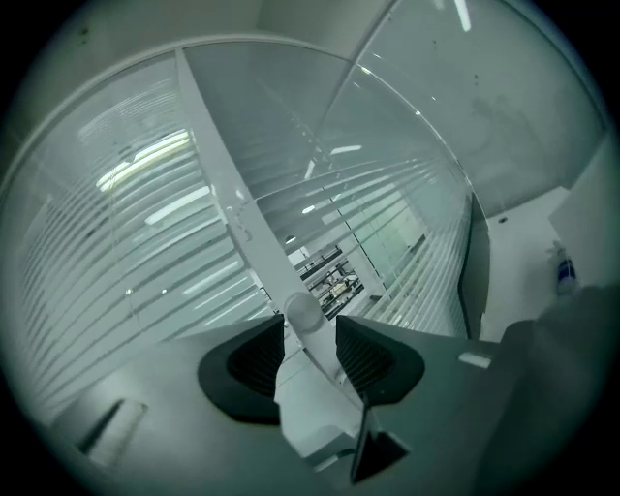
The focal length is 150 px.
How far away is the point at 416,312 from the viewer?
19.8 centimetres

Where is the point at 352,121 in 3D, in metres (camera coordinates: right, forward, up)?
(0.108, 0.300, 0.315)

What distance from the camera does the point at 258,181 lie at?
171mm

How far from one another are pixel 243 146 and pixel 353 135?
244 mm

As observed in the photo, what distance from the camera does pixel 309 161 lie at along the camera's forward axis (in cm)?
21.1

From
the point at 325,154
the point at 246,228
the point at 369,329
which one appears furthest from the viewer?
the point at 325,154

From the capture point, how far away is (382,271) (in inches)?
7.79

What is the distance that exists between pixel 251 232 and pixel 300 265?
6.3 cm

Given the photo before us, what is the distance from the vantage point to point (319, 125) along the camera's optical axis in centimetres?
24.9

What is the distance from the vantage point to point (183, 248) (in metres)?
0.126

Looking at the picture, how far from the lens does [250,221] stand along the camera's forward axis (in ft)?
0.423

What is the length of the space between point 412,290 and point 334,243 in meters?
0.160

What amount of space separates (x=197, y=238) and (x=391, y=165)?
399 mm

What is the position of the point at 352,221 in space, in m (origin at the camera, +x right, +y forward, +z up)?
(0.061, 0.204, 0.034)

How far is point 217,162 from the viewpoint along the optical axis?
136 millimetres

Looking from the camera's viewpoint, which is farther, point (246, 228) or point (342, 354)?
point (246, 228)

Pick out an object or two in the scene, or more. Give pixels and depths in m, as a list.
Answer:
- round-ended white rod [302, 313]: 0.115 m

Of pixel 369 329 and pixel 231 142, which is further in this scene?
pixel 231 142
